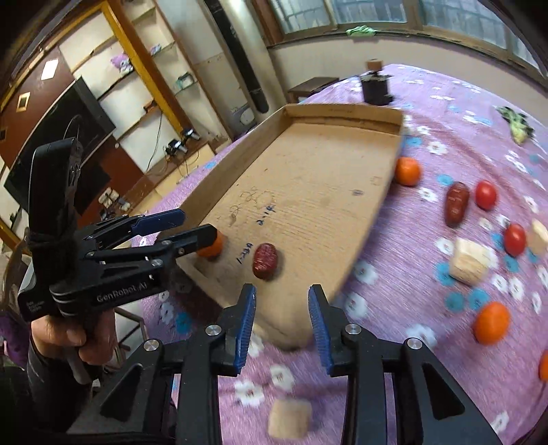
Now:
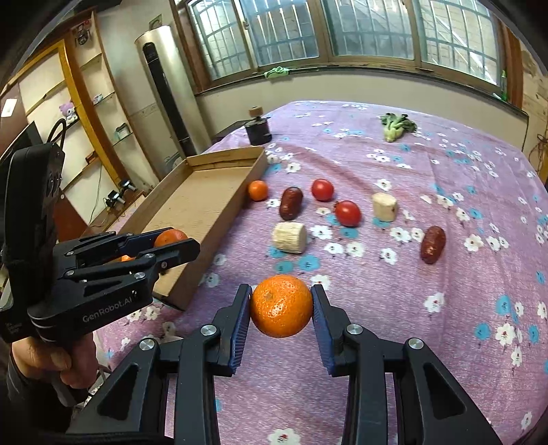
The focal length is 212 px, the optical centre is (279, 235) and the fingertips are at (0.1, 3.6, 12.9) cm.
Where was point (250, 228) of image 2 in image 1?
[406, 228]
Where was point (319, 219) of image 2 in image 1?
[485, 237]
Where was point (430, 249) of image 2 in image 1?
out of view
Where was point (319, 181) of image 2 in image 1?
[485, 184]
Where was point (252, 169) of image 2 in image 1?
[399, 140]
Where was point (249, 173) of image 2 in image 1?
[401, 144]
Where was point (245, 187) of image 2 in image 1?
[395, 164]
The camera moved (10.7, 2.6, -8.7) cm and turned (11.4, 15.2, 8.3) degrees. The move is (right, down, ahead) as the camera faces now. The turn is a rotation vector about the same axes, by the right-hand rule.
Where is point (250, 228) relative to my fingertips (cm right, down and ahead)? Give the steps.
In image 1: (406, 228)
Lens distortion: too large to triangulate
Depth ≈ 27.9 cm
Right of the camera = (x − centre x) × depth / focal length = (250 − 279) × 27.9 / 212 = -3.8 cm
Down from the camera = (y − centre y) × depth / focal length = (228 − 235) × 27.9 / 212 = -0.9 cm
Offset = (right, down, depth) − fingertips = (-3.8, -0.9, 27.9) − (0.1, 3.6, 12.9) = (-3.9, -4.5, 15.0) cm
Would closing now pinch that exact spot? no
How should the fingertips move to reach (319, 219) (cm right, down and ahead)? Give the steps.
In image 1: (485, 237)
Lens distortion: too large to triangulate
Depth ≈ 26.4 cm
Right of the camera = (x − centre x) × depth / focal length = (319 − 279) × 26.4 / 212 = 5.0 cm
Down from the camera = (y − centre y) × depth / focal length = (219 − 235) × 26.4 / 212 = -2.0 cm
Offset = (right, down, depth) − fingertips = (5.0, -2.0, 26.4) − (0.1, 3.6, 12.9) = (4.9, -5.6, 13.5) cm
Would closing now pinch that exact spot? no
